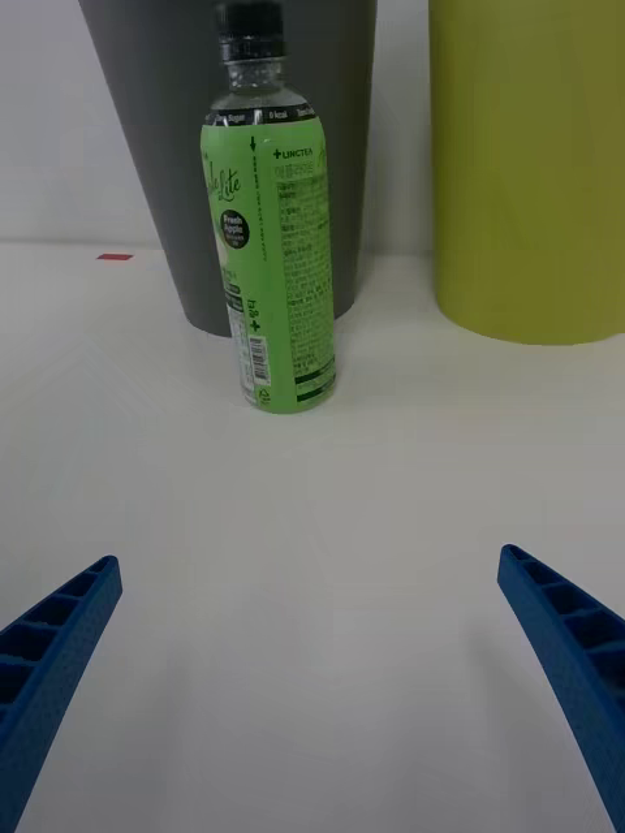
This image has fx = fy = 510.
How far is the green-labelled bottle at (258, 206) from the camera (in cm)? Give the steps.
Actual size ≈ 6.2 cm
Opposite edges: (209, 211), (328, 199)
Size in the image = √((328 - 209)² + (211 - 199)²) = 120 px
Depth = focal length × actual size / size in the image = 510 × 6.2 / 120 = 26.4 cm
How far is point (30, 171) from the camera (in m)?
0.61
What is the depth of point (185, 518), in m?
0.26
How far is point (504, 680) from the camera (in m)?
0.18
